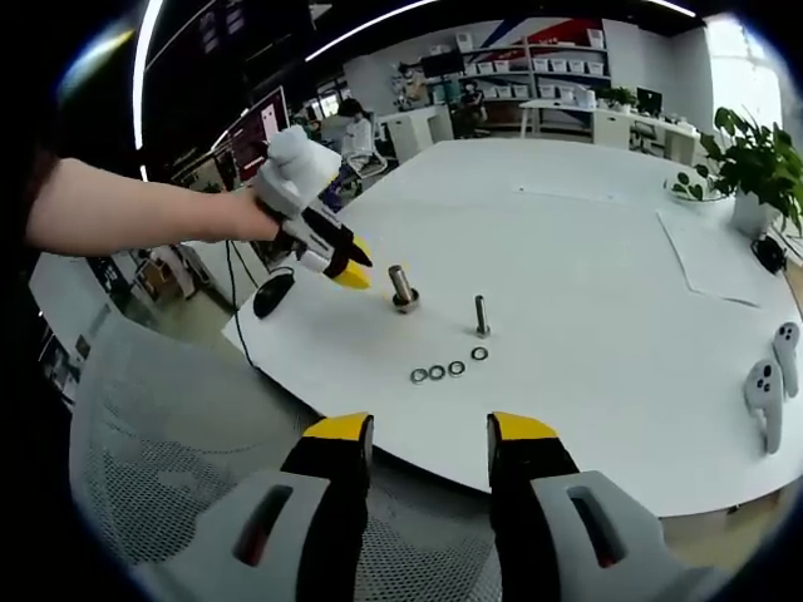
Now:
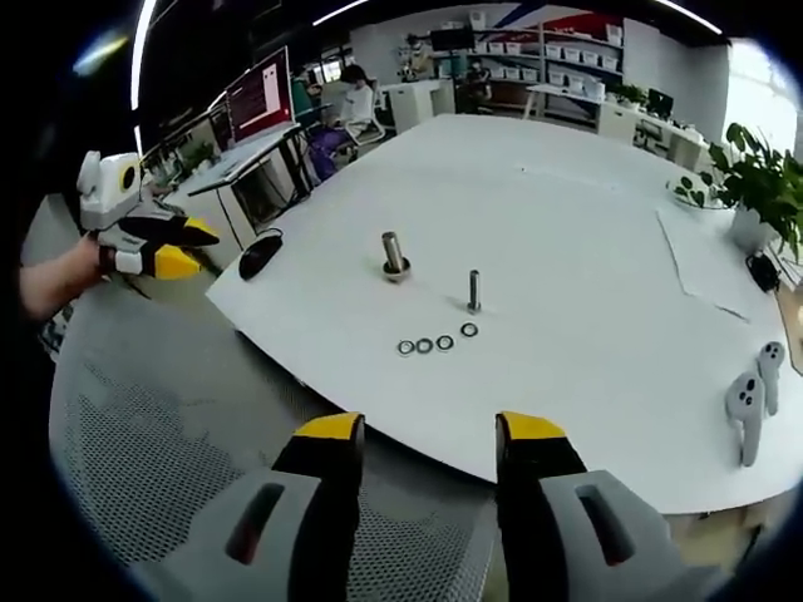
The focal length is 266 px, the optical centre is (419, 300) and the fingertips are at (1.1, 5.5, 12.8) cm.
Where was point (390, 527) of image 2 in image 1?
[410, 546]
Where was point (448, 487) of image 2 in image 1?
[465, 507]
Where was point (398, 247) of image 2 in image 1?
[405, 279]
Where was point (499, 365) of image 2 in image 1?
[511, 385]
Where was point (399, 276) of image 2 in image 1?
[408, 307]
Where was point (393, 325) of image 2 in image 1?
[405, 355]
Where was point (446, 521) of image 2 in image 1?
[463, 539]
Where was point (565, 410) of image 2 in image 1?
[575, 423]
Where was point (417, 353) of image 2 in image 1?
[430, 380]
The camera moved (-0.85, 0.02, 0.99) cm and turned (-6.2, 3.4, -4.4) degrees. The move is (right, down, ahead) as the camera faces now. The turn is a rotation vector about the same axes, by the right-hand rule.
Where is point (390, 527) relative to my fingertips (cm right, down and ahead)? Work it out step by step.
Same point in image 1: (410, 546)
Lens distortion: too large to triangulate
Estimated depth ≈ 16.5 cm
Right of the camera ≈ -2.5 cm
Down from the camera ≈ 19.6 cm
From the fingertips = (right, down, depth) - fingertips = (-2.5, 19.6, 16.5) - (1.1, 5.5, 12.8) = (-3.6, 14.1, 3.7) cm
Is that point where the fingertips would close? no
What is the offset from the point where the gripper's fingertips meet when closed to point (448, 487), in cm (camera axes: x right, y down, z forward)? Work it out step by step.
Same point in image 1: (465, 507)
Lens distortion: too large to triangulate
Estimated depth ≈ 19.3 cm
Right of the camera ≈ 2.6 cm
Down from the camera ≈ 16.7 cm
From the fingertips = (right, down, depth) - fingertips = (2.6, 16.7, 19.3) - (1.1, 5.5, 12.8) = (1.5, 11.2, 6.5) cm
Is that point where the fingertips would close? no
